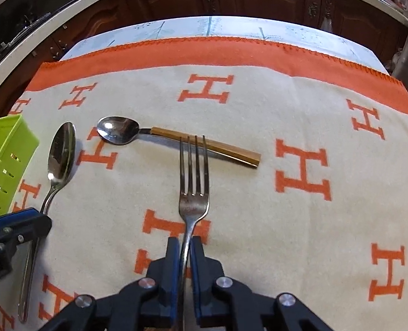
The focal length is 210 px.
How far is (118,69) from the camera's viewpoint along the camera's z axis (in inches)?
9.36

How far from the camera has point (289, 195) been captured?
132 millimetres

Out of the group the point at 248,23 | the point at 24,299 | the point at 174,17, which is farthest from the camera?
the point at 174,17

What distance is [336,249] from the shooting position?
10.9cm

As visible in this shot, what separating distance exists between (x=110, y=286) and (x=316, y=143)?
0.190 meters

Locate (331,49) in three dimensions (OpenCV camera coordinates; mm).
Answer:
(205, -191, 241)

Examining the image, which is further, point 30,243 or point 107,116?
point 107,116

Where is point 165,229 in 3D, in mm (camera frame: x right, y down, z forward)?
(-25, 42, 128)

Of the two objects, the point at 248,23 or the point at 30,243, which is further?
the point at 248,23

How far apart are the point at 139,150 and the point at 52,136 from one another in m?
0.131

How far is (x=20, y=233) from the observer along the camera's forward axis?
0.101 meters

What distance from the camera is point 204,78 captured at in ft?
0.659

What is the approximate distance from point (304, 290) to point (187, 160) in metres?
0.122

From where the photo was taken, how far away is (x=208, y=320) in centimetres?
6.0

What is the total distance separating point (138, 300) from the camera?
2.38 inches

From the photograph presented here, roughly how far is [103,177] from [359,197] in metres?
0.207

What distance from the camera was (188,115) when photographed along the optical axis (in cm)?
17.6

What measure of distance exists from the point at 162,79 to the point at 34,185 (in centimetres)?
18.2

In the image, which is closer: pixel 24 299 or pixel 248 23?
pixel 24 299

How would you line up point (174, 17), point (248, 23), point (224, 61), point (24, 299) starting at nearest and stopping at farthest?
point (24, 299), point (224, 61), point (248, 23), point (174, 17)

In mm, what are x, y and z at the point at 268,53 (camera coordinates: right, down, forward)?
(82, -141, 220)

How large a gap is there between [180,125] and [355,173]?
0.153m

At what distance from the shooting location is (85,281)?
0.112 meters
